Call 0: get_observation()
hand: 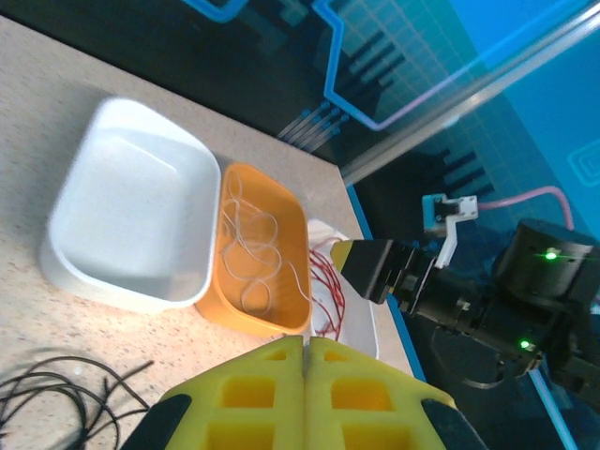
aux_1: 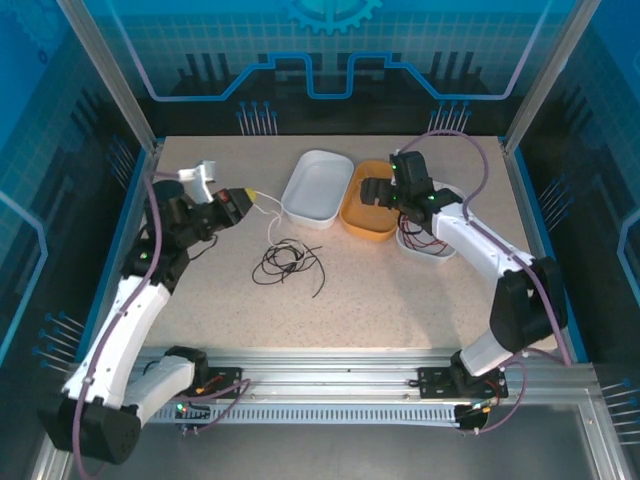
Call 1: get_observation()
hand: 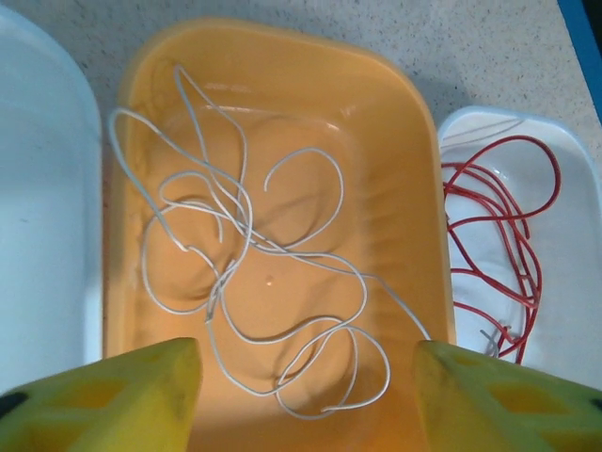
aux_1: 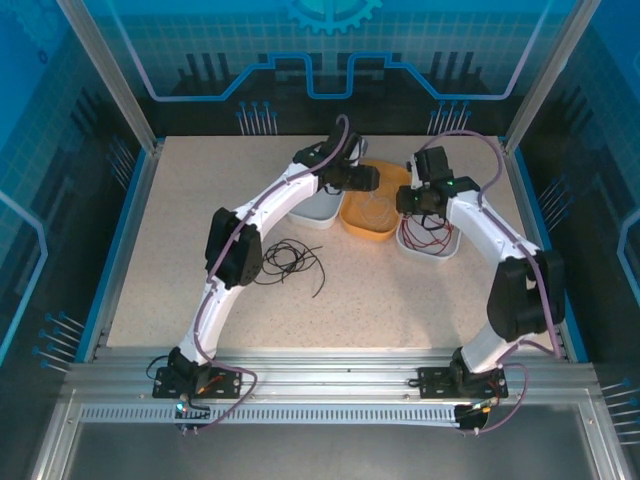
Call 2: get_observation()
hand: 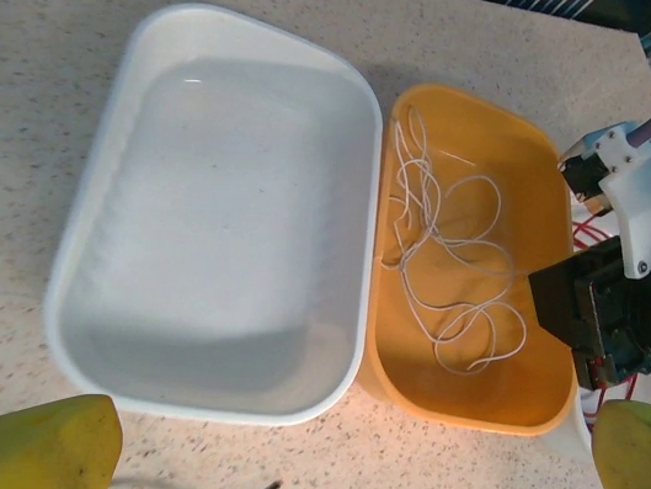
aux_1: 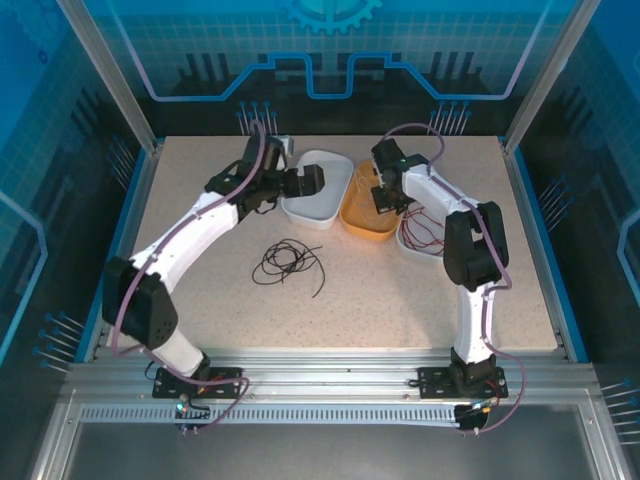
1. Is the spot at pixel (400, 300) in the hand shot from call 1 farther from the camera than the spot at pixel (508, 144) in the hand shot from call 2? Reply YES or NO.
NO.
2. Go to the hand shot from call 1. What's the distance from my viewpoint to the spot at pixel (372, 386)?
9 inches.
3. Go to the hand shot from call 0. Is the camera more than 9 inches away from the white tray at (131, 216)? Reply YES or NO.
YES.
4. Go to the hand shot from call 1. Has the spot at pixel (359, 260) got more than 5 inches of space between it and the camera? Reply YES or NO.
YES.
